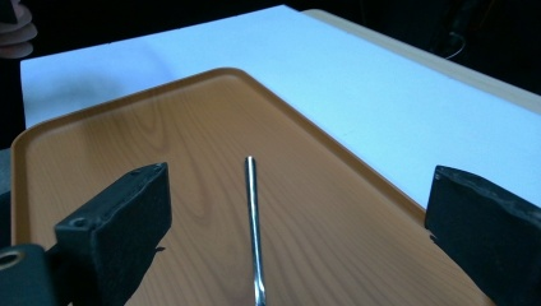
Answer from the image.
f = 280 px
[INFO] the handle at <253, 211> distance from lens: 224 mm
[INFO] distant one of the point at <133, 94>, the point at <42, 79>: the point at <42, 79>
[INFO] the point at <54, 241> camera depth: 213 mm
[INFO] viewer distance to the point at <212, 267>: 196 mm
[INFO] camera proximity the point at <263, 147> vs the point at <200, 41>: the point at <263, 147>
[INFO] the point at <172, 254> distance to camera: 204 mm
